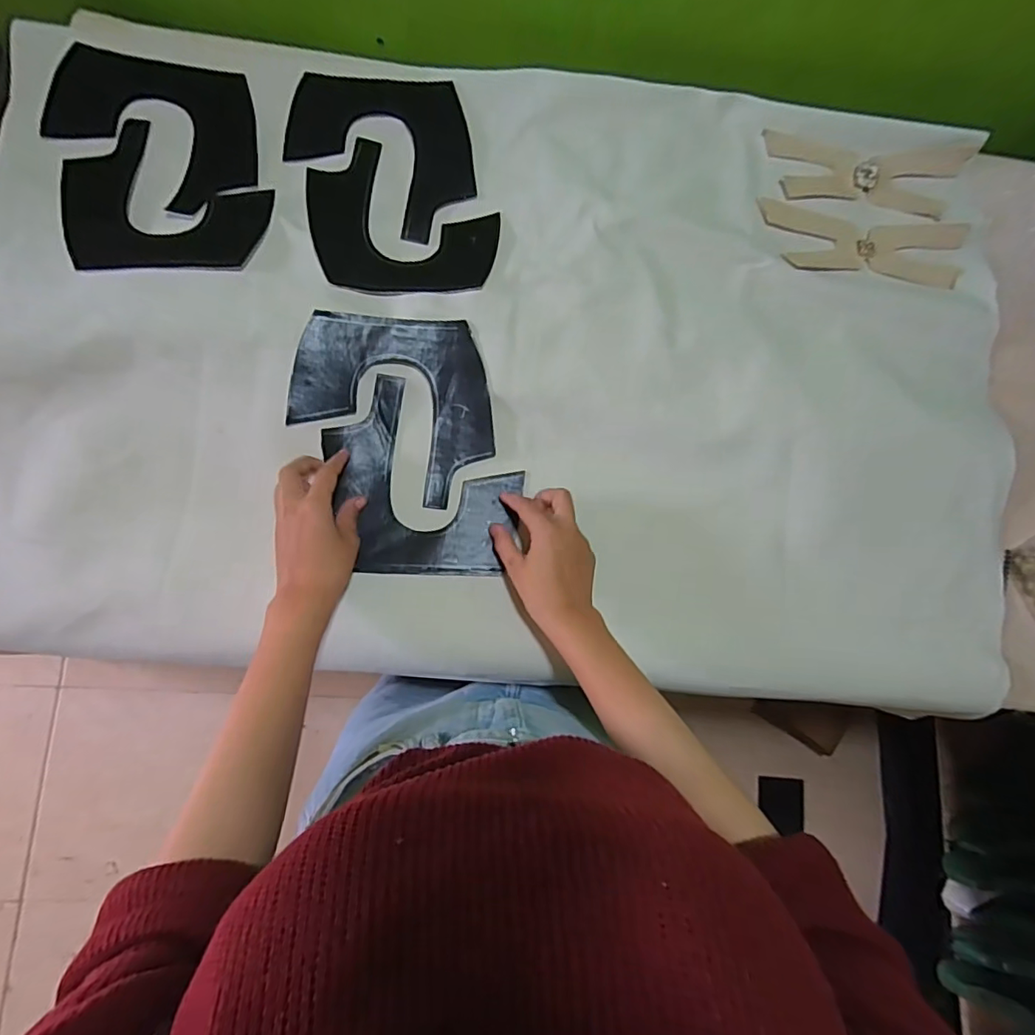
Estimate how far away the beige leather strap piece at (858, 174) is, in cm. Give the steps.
Endpoints: (763, 137), (978, 150)
Physical size ≈ 23.5 cm
Apparent size = √((978 - 763)² + (150 - 137)²) = 215 px
Focal length ≈ 540 px
Distance = focal length · physical size / apparent size = 540 · 23.5 / 215 = 59.0 cm
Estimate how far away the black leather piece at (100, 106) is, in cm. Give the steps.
Endpoints: (42, 111), (257, 153)
Physical size ≈ 21.0 cm
Apparent size = √((257 - 42)² + (153 - 111)²) = 219 px
Distance = focal length · physical size / apparent size = 540 · 21.0 / 219 = 51.8 cm
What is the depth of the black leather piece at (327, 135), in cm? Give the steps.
Endpoints: (283, 155), (473, 155)
Physical size ≈ 19.0 cm
Apparent size = 473 - 283 = 190 px
Distance = focal length · physical size / apparent size = 540 · 19.0 / 190 = 54.0 cm
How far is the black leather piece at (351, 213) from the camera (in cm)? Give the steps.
Endpoints: (307, 217), (500, 218)
Physical size ≈ 18.9 cm
Apparent size = √((500 - 307)² + (218 - 217)²) = 193 px
Distance = focal length · physical size / apparent size = 540 · 18.9 / 193 = 52.9 cm
